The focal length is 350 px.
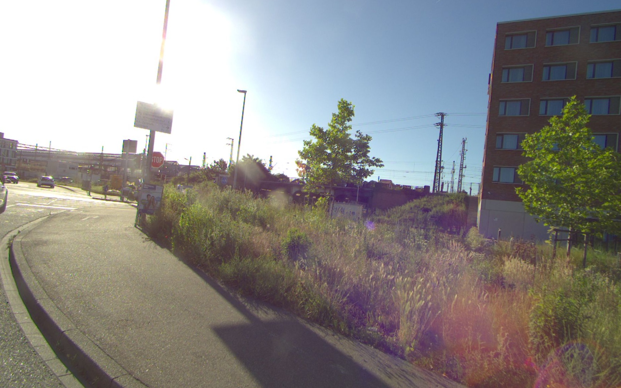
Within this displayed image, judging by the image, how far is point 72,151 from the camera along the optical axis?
55340 millimetres

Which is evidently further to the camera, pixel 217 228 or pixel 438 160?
pixel 438 160

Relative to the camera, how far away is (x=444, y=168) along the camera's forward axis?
66.8 m

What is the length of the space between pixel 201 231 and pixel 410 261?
157 inches

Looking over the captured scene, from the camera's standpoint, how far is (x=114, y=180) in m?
65.2

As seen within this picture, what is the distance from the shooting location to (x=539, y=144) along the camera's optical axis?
37.0 feet

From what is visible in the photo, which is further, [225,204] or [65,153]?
[65,153]

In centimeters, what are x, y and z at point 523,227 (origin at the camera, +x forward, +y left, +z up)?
(3052, -1907, -294)

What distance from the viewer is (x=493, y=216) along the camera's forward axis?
31605mm

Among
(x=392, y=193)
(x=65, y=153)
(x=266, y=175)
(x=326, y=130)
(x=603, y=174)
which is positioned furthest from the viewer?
(x=266, y=175)

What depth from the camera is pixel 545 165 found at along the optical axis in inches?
394

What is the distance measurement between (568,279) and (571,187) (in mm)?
6153

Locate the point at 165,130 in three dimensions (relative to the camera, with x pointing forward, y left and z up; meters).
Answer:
(10.64, 4.38, 1.85)

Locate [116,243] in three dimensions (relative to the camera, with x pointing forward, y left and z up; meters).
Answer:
(7.39, 4.08, -1.00)

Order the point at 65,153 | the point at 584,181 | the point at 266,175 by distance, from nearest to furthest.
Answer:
the point at 584,181 < the point at 65,153 < the point at 266,175

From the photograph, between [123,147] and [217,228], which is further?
[123,147]

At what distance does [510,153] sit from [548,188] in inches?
969

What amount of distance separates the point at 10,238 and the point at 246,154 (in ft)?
200

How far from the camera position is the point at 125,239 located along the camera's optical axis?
314 inches

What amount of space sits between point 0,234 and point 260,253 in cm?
601

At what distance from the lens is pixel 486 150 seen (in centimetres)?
3297

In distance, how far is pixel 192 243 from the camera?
648 centimetres

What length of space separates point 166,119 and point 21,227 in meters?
4.59
